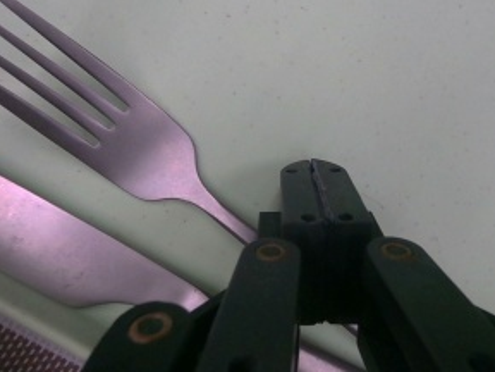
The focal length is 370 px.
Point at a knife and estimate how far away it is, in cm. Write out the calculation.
Position in the image: (23, 235)
Opposite edges: (24, 283), (64, 210)
Apparent span = √((64 − 24)² + (283 − 210)²) = 83 px
Physical span ≈ 2.1 cm
Distance from the camera = focal length × physical span / apparent span = 370 × 2.1 / 83 = 9.4 cm
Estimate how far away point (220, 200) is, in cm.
10.9
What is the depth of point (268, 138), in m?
0.111
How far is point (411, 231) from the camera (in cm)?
11.9
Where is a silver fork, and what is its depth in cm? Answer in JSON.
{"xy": [141, 155], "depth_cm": 10.4}
